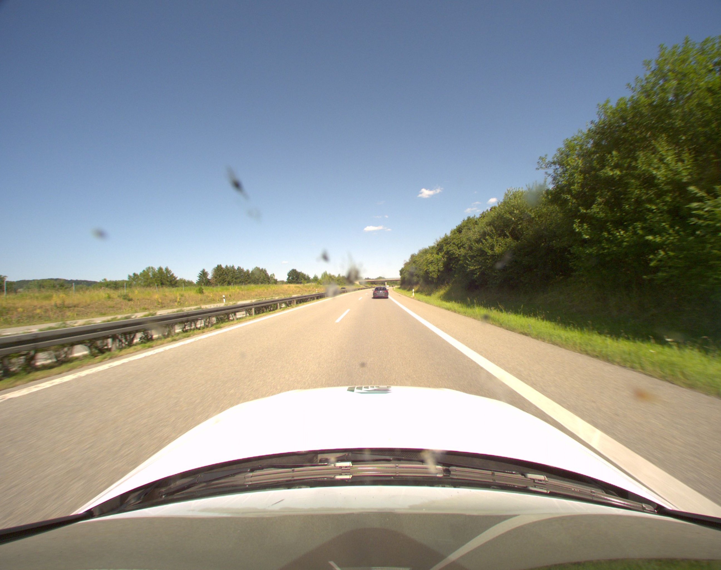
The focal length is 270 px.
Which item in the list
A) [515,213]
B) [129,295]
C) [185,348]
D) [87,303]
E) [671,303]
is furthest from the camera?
[129,295]

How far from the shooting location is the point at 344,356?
5834mm

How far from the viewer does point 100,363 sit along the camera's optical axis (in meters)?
5.40

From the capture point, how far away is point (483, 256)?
18439 mm

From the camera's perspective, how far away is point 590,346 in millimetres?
5982

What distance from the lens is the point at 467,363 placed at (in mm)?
5200

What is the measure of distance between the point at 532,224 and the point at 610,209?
21.3 ft

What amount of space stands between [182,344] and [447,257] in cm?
3122

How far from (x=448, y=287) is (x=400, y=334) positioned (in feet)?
92.7

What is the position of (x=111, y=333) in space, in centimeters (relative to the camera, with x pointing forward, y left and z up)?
(625, 589, -115)

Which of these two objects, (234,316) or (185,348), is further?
(234,316)

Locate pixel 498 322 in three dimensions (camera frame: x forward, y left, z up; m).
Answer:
(10.24, -5.05, -1.47)

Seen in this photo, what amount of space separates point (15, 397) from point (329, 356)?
178 inches

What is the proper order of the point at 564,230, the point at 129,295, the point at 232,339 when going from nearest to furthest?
the point at 232,339, the point at 564,230, the point at 129,295

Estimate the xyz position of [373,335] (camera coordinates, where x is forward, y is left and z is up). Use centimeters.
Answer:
(822, -26, -157)

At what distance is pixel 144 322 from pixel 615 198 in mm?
15283

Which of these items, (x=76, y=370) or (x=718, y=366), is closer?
(x=718, y=366)

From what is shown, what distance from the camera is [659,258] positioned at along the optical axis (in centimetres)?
687

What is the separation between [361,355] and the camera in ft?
19.5

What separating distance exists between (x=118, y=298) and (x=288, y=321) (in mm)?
25738

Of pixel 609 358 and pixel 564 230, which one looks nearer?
pixel 609 358

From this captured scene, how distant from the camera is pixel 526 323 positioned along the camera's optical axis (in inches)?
368

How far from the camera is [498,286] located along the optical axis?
17427 millimetres
